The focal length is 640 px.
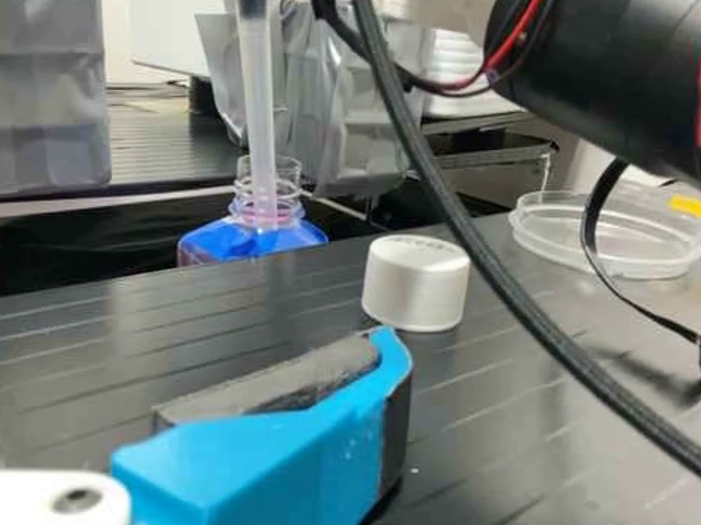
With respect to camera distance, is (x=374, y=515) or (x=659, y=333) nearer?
(x=374, y=515)

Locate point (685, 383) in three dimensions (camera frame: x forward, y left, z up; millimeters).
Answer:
(224, -112, -41)

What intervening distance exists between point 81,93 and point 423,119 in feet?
0.851

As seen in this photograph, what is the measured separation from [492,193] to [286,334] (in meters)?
0.581

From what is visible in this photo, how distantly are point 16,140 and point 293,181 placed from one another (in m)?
0.146

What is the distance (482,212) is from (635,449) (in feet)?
1.975

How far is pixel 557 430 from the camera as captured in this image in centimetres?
18.9

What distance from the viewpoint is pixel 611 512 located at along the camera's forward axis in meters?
0.158

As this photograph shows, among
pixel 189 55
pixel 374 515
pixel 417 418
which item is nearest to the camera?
pixel 374 515

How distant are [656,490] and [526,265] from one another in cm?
16.5

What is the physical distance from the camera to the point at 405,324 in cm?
23.9

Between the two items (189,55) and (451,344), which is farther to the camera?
(189,55)

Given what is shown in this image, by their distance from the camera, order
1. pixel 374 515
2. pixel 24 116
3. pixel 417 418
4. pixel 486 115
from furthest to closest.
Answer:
pixel 486 115 → pixel 24 116 → pixel 417 418 → pixel 374 515

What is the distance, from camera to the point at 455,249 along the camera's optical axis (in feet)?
0.829

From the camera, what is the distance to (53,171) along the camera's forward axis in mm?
346

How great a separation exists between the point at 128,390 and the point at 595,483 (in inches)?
5.07

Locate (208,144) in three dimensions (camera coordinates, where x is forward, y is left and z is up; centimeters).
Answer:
(52.9, 11.8, 9.8)

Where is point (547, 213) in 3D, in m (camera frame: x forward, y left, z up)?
(0.393, -0.117, 0.029)

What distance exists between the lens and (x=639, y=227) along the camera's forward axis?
0.382 m

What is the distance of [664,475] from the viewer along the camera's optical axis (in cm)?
17.4

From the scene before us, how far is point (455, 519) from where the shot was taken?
14.9 cm

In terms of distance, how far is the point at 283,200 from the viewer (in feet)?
1.090

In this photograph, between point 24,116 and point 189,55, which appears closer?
point 24,116
